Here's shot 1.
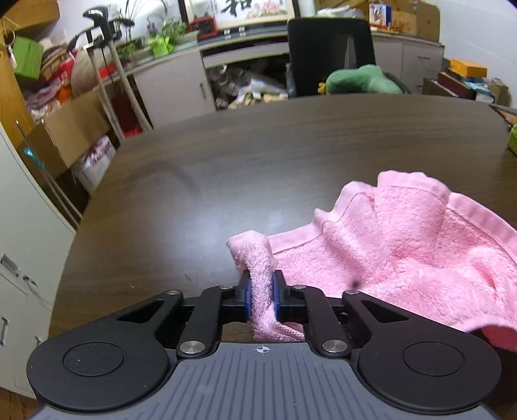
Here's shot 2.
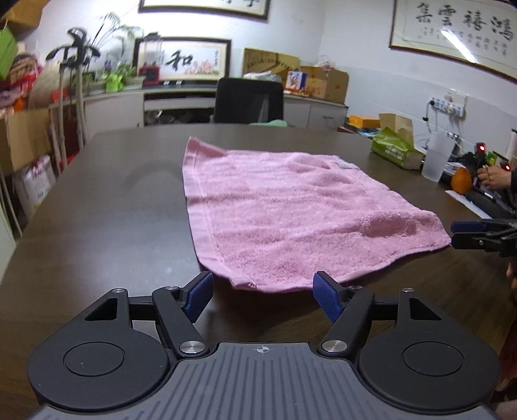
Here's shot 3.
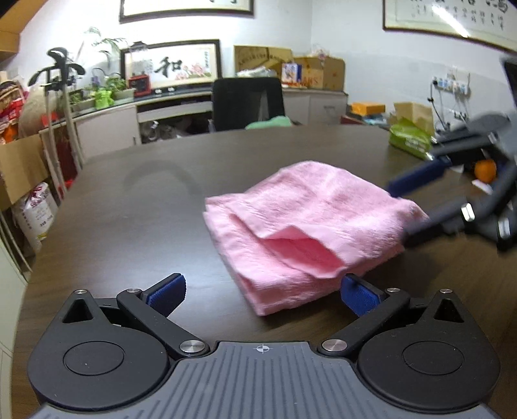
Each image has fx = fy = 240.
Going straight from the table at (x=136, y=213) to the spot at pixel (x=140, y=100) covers 55 inches.
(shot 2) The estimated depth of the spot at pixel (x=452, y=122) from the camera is 43 inches.
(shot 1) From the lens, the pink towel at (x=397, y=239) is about 7 inches away.
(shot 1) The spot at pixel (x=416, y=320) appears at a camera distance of 3 inches.
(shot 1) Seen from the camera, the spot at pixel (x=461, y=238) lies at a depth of 6 inches.
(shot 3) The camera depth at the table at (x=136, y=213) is 11 inches.
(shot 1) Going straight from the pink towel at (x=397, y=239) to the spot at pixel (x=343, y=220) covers 2 inches.
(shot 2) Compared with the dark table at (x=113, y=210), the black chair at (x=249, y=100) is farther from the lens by 47 inches.
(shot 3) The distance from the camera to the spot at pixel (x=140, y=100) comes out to 50 inches.
